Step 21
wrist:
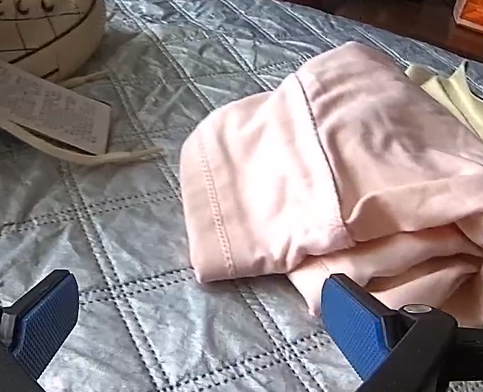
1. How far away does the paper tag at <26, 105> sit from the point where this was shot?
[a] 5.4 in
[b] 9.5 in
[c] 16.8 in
[b]
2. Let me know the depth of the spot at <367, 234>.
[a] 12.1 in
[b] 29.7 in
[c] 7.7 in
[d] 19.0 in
[c]
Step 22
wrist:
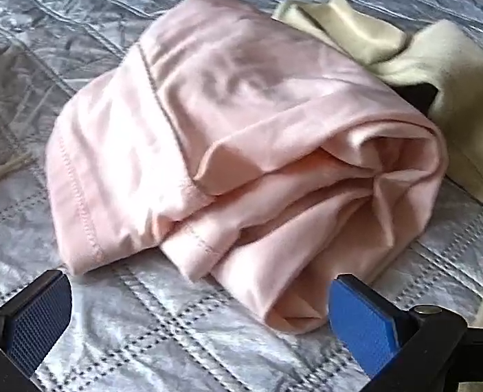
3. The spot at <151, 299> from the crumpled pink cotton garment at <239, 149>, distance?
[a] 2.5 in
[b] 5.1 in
[a]
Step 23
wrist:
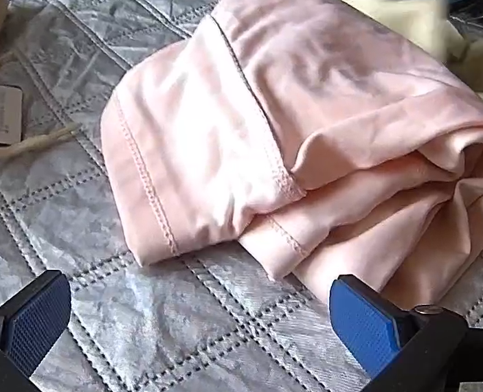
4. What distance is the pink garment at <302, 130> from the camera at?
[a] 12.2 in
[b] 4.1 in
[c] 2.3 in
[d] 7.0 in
[d]
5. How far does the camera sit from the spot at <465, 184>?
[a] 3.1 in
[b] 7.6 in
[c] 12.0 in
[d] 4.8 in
[b]
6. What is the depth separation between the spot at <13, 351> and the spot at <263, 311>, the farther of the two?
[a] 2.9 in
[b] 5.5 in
[a]
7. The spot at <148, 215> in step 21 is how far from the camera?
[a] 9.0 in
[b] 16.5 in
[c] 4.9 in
[a]
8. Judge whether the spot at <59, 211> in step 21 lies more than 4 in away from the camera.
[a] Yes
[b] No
[a]
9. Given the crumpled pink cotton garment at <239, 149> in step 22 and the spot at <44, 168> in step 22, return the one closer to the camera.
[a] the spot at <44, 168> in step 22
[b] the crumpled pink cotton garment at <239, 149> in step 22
[b]
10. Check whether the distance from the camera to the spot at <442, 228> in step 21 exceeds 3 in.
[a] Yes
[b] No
[a]
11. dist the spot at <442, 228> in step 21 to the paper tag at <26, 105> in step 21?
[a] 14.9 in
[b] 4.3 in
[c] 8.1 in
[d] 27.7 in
[c]
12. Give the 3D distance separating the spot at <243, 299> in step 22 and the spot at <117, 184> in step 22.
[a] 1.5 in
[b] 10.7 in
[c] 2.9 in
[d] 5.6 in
[c]
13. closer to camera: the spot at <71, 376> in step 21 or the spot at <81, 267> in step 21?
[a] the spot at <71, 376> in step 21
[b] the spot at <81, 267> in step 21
[a]
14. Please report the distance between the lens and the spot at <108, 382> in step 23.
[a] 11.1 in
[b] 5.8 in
[b]
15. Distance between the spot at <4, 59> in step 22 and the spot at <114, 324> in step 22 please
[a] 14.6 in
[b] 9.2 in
[b]
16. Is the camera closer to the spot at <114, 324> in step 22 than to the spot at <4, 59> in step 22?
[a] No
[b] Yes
[b]
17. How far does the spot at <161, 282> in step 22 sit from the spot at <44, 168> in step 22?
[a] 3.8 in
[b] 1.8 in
[a]
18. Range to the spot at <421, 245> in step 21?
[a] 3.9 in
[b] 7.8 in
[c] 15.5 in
[b]
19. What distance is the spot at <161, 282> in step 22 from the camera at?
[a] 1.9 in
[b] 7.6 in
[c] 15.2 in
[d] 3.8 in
[b]
